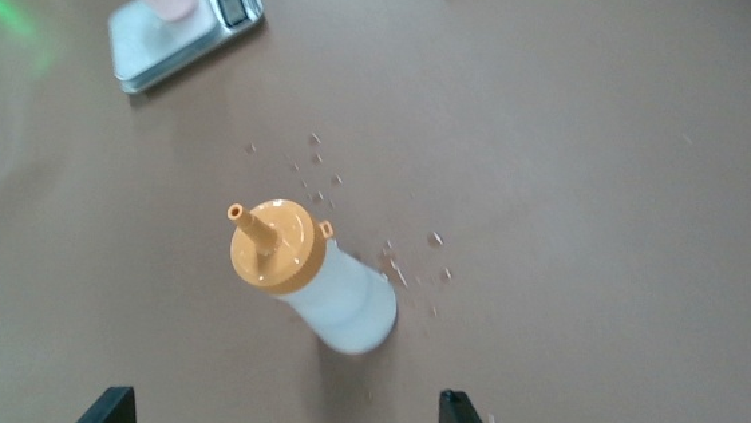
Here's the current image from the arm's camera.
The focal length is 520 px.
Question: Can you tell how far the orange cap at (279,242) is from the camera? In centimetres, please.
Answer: 28.8

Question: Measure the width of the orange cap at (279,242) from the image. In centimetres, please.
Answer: 5.5

